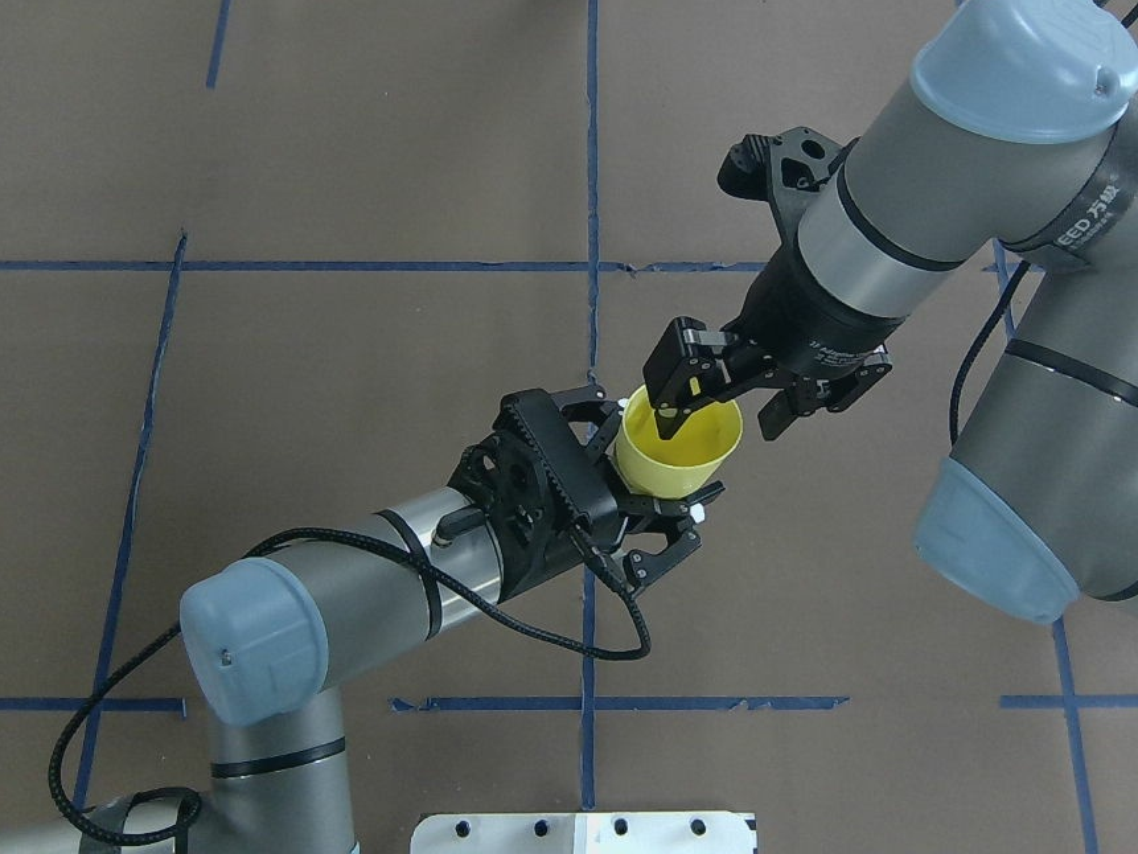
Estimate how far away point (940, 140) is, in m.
0.378
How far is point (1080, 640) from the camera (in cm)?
77.7
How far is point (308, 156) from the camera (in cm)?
93.6
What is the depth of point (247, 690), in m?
0.428
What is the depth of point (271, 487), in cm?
81.9
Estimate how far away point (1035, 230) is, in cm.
39.2
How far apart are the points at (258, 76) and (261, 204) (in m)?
0.157
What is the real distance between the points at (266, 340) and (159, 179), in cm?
22.1
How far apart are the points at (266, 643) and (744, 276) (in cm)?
59.0
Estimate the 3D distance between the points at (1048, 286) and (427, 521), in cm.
32.7
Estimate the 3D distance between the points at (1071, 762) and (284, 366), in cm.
75.2
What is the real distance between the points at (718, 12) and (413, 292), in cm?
45.9
